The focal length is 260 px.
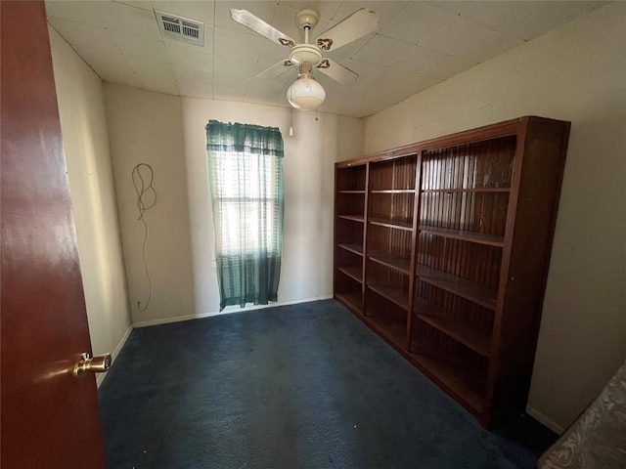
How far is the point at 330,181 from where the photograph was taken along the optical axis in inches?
134

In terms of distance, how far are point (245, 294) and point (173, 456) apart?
174 centimetres

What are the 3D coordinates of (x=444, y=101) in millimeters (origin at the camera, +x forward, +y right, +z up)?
(2295, 1145, 1162)

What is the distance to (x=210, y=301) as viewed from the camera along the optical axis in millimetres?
3088

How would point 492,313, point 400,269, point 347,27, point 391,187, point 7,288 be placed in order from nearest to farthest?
point 7,288 → point 347,27 → point 492,313 → point 400,269 → point 391,187

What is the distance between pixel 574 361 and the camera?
5.11 ft

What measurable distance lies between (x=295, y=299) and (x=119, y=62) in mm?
2924

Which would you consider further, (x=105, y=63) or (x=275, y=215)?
(x=275, y=215)

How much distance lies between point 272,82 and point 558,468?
298 centimetres

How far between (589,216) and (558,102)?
0.70 meters

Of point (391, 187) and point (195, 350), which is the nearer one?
point (195, 350)

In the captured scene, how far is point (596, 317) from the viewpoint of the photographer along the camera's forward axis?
1467 mm

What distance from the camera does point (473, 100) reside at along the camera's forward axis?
2055mm

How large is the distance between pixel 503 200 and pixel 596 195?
0.46 metres

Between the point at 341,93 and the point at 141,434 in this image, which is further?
the point at 341,93

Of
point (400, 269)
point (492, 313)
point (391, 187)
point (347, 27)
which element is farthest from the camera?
point (391, 187)

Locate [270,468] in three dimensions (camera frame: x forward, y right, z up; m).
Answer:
(1.40, -0.23, -1.25)

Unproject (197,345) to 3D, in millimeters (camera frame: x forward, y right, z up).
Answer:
(2529, -1112, -1065)

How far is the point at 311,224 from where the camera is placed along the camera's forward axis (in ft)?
11.2

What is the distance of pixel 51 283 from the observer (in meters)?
0.65

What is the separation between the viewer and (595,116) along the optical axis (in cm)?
142

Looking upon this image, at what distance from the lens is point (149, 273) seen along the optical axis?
2801 mm

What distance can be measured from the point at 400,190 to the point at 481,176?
0.71 metres
